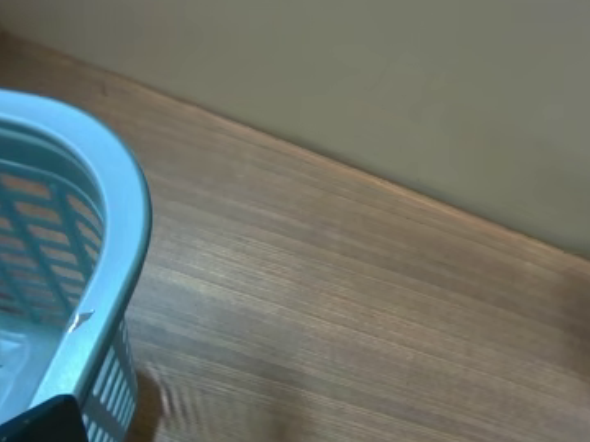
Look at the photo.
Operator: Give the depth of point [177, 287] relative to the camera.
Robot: 52 centimeters
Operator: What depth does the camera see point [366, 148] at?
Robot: 58 centimeters
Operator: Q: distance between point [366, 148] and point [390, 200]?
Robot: 6 centimeters
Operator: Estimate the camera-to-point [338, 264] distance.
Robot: 54 centimeters
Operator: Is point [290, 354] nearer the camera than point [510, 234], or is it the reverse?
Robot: point [290, 354]
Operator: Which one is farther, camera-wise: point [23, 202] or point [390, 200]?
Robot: point [390, 200]
